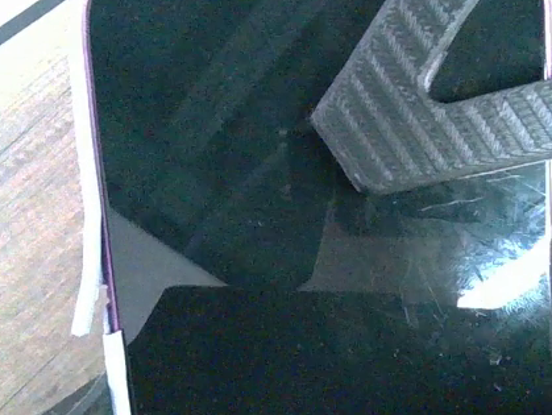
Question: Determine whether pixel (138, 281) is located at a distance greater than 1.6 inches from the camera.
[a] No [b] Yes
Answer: [b]

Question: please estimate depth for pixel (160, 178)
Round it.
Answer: 3 inches

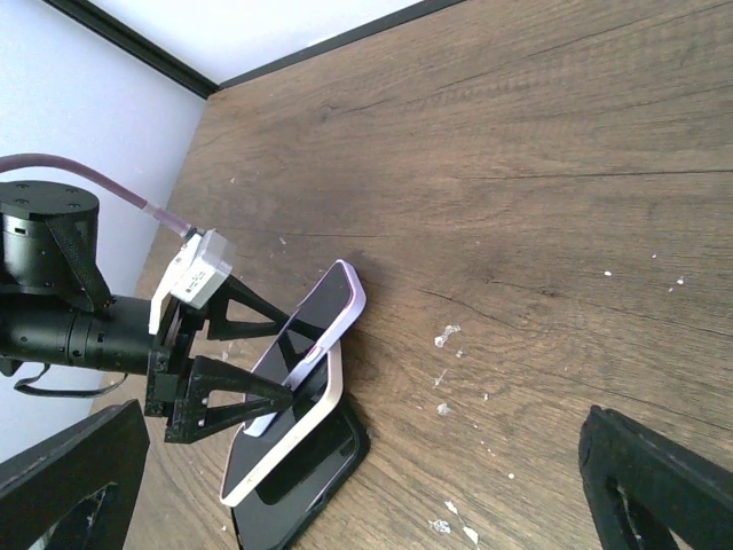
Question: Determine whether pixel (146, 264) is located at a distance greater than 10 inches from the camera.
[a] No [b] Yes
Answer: [b]

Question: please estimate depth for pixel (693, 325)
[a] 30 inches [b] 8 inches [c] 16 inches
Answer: [b]

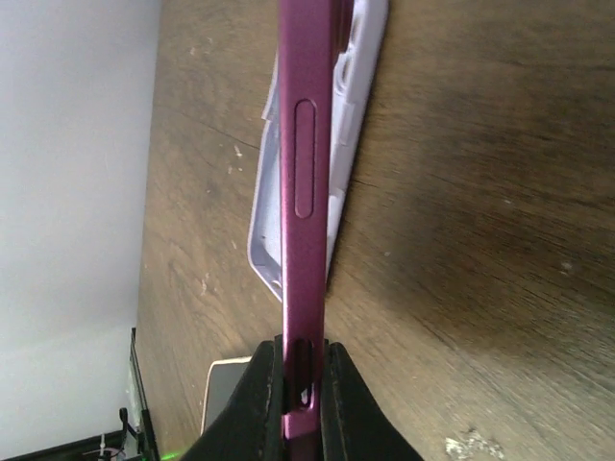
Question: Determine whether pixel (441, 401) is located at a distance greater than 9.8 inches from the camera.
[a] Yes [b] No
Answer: [b]

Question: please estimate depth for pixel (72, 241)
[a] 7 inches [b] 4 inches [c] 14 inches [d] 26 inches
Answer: [d]

